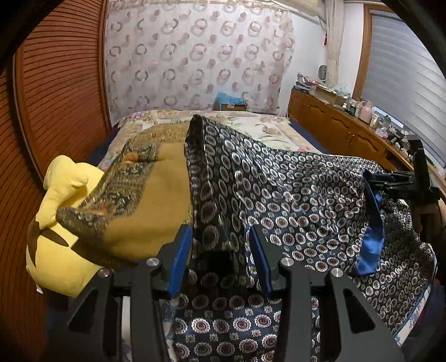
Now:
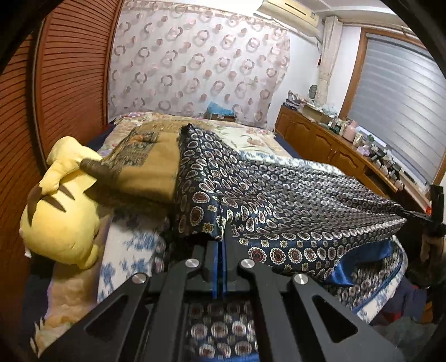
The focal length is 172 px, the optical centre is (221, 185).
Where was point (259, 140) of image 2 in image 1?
[275, 129]
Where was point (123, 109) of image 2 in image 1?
[127, 109]
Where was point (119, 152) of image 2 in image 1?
[109, 182]
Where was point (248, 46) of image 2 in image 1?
[250, 30]
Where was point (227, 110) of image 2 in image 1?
[236, 98]
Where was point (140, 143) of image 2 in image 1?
[134, 165]
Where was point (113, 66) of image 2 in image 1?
[110, 67]
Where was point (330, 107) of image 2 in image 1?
[343, 88]
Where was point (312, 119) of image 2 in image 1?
[326, 102]
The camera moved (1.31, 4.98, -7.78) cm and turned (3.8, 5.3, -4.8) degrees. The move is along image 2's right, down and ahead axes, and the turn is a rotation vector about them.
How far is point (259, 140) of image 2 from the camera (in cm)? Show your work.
Match in image 1: (275, 129)
Lens distortion: too large to triangulate
Depth ≈ 135.2 cm
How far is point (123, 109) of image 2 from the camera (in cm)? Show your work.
Match in image 1: (127, 109)
Lens distortion: too large to triangulate
Depth ≈ 170.5 cm
